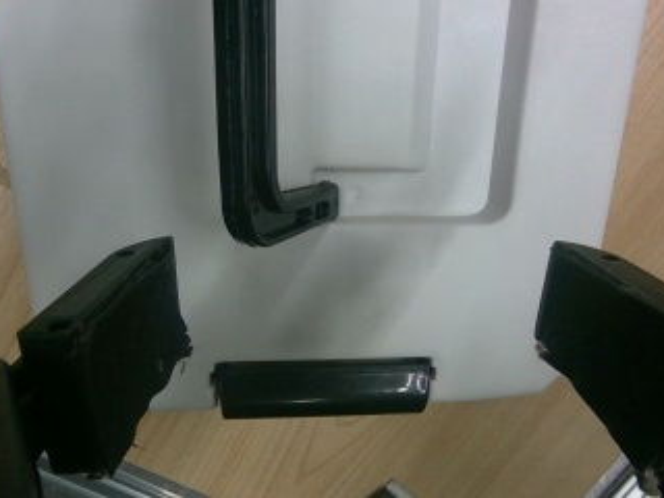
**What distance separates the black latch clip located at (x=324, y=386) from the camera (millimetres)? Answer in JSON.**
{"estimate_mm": 143}

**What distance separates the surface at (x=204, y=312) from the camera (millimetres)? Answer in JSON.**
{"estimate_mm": 137}

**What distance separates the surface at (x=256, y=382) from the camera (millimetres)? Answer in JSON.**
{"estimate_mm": 141}

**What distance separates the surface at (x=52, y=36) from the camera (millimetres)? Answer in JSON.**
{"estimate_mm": 113}

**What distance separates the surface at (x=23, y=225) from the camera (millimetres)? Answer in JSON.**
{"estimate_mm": 125}

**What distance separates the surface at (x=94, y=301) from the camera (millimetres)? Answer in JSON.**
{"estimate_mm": 70}

